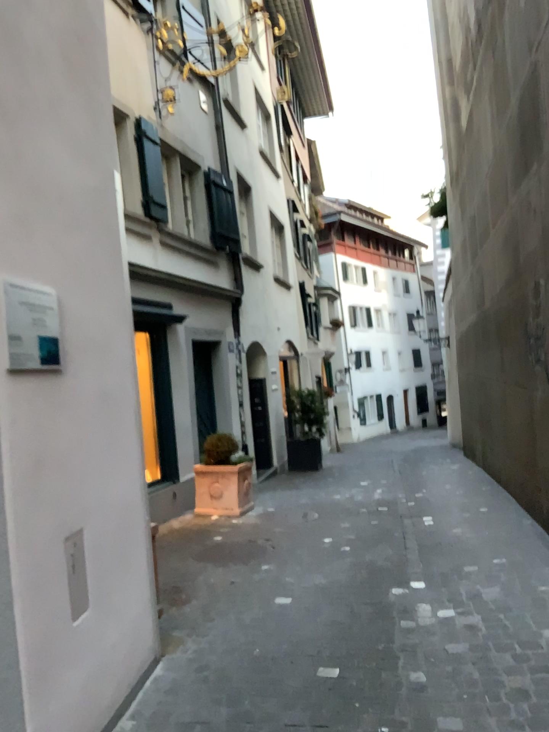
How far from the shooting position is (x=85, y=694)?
7.40 ft

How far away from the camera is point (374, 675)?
9.12 ft

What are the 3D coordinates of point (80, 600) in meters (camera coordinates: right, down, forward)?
(-0.72, 0.91, 2.29)

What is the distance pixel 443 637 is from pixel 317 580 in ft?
3.78

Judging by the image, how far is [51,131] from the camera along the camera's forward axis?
7.89 ft

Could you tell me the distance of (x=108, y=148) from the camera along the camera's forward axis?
9.85 feet

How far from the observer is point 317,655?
3.01 metres

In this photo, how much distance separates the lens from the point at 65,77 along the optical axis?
8.54 feet

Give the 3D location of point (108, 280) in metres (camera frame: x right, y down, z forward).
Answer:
(-0.79, -0.37, 2.93)

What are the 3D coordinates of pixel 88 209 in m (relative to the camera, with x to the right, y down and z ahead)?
(-0.82, -0.67, 2.73)

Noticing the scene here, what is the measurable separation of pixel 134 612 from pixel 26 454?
3.96 ft

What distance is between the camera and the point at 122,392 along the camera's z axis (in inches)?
112

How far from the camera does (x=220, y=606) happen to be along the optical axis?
374 cm

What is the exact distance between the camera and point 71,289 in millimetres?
2463

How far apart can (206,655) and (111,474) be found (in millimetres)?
1116

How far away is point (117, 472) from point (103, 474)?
157mm

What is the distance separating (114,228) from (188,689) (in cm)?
218

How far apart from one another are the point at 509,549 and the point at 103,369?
3.50 meters
